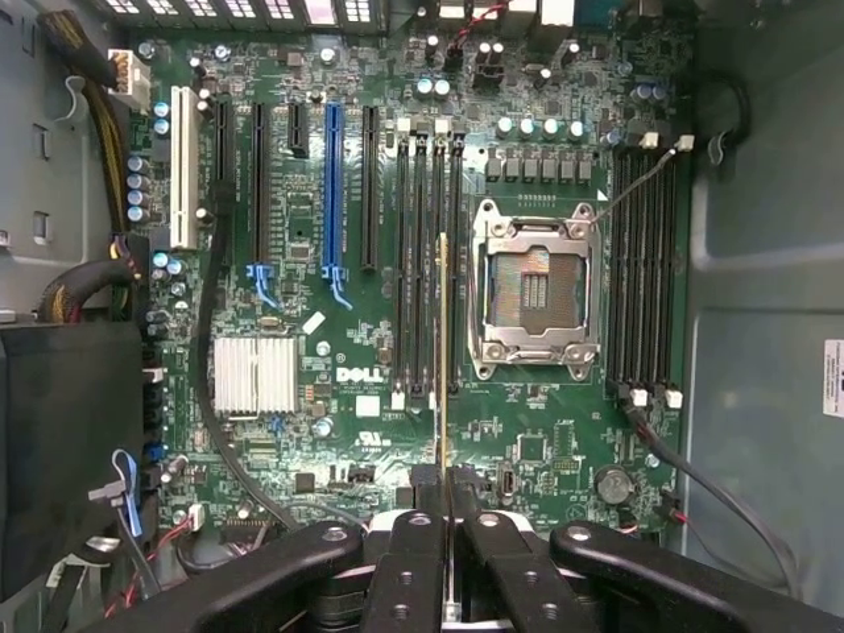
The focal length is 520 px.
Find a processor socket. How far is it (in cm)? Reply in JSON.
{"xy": [534, 276], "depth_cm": 30.0}
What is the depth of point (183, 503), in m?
0.302
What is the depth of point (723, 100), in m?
0.278
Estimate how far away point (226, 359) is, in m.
0.291
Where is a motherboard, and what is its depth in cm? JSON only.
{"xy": [482, 165], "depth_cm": 29.8}
